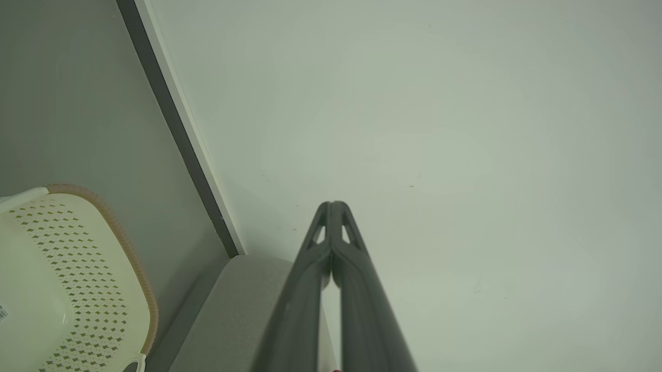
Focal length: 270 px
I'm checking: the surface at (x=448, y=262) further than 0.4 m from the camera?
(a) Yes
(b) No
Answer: a
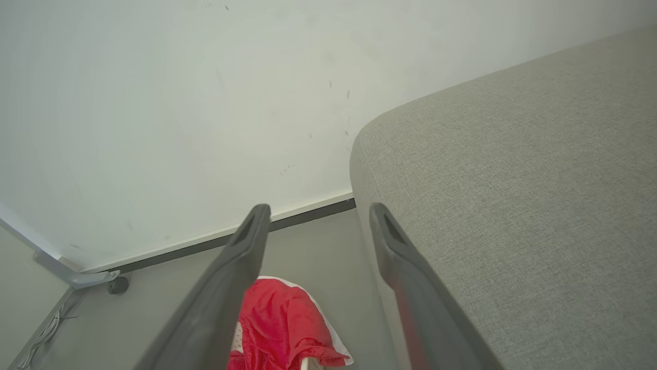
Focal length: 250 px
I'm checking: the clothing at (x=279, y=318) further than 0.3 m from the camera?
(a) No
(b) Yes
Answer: b
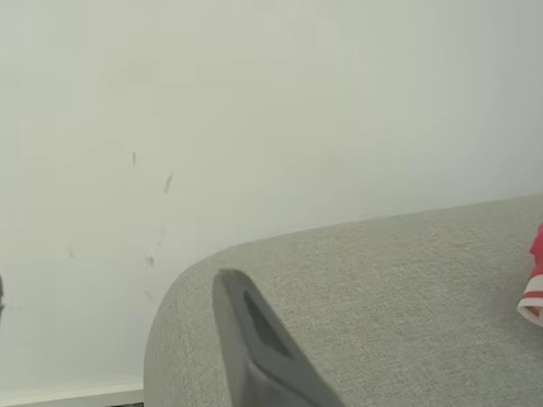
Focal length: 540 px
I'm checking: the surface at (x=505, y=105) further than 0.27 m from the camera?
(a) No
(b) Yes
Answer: b
